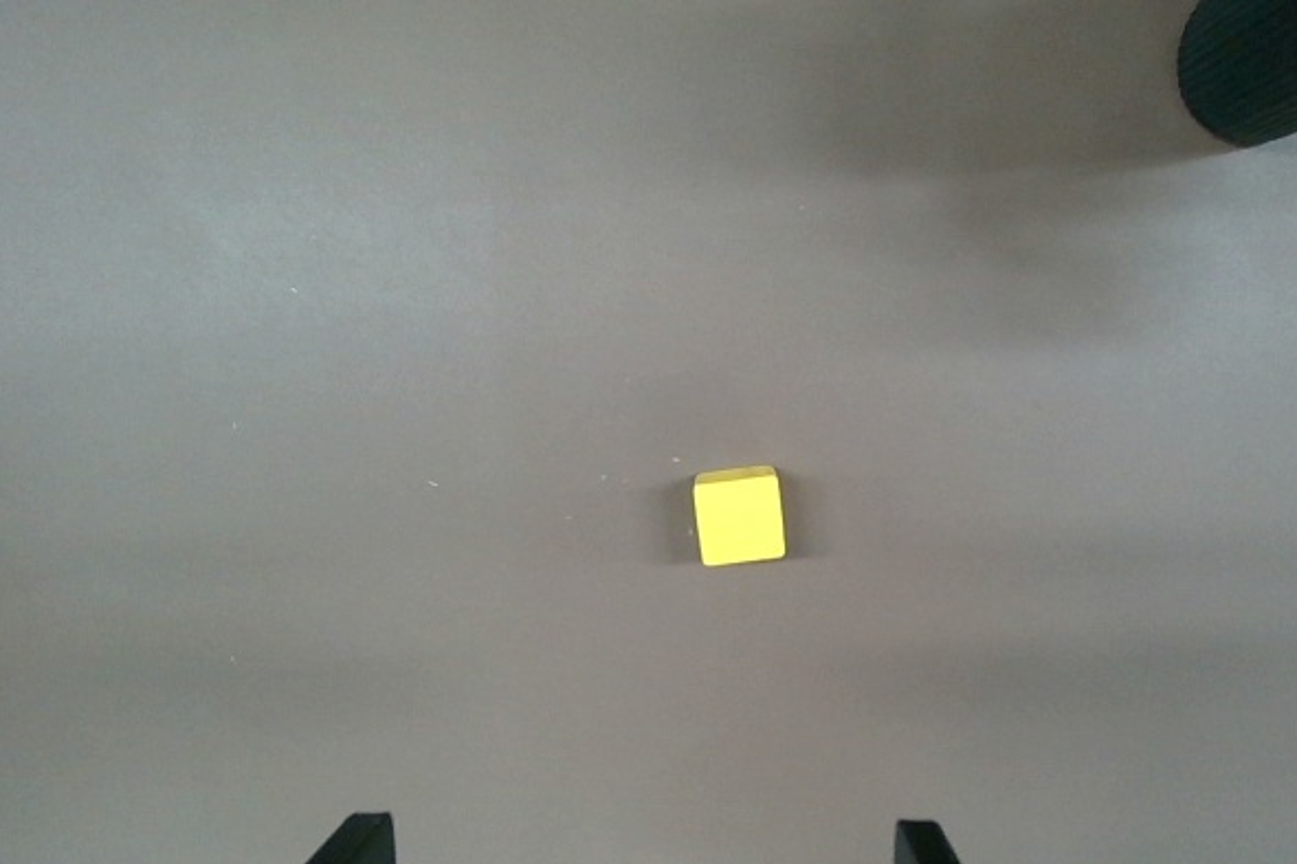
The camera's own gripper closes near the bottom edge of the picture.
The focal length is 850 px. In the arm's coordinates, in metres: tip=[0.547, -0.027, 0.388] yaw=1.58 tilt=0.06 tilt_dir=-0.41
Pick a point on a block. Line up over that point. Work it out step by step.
Block: at (737, 515)
Going straight down, the gripper lands at: (698, 538)
Gap right in the picture ≈ 0.022 m
Gap up in the picture ≈ 0.013 m
Picture right, in the arm's axes = (cos(yaw), sin(yaw)) = (cos(1.58), sin(1.58)) = (-0.009, 1.000)
Picture up, in the arm's axes = (-sin(yaw), cos(yaw)) = (-1.000, -0.009)
Move = gap right × picture right + gap up × picture up = 0.022 × (-0.009, 1.000) + 0.013 × (-1.000, -0.009) = (-0.013, 0.022) m
Goal = tip + move = (0.547, -0.027) + (-0.013, 0.022) = (0.534, -0.005) m
Length of the move = √((-0.013)² + 0.022²) = 0.026 m
Already lined up (within 0.02 m)? 0.026 ≥ 0.02, so no
